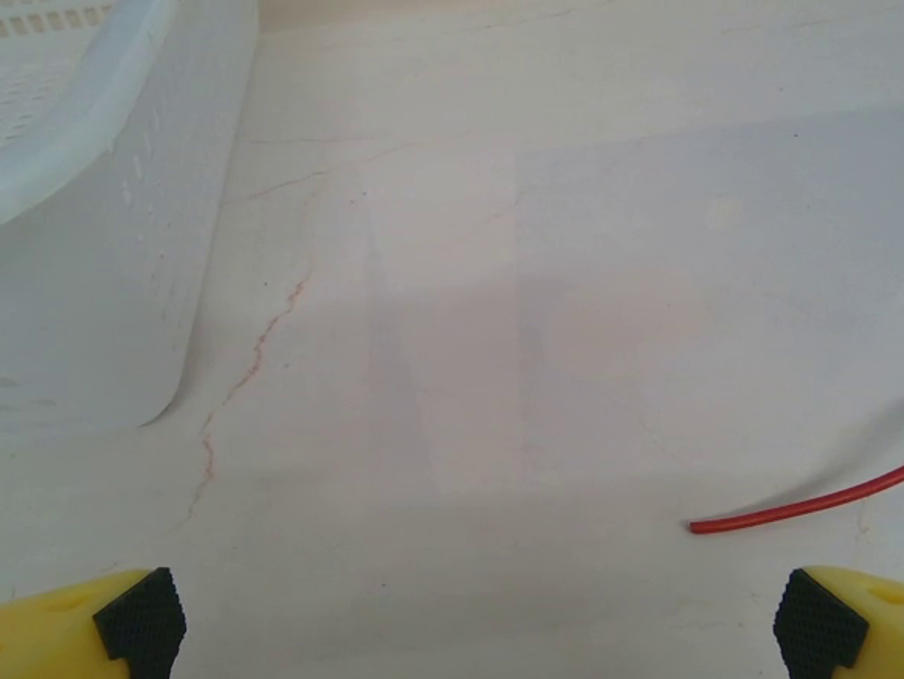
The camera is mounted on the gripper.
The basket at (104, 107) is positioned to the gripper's left.
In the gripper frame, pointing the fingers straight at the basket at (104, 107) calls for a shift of 0.065 metres to the left and 0.068 metres up.
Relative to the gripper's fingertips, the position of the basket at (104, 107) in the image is higher.
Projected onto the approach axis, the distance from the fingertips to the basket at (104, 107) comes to 0.045 metres.
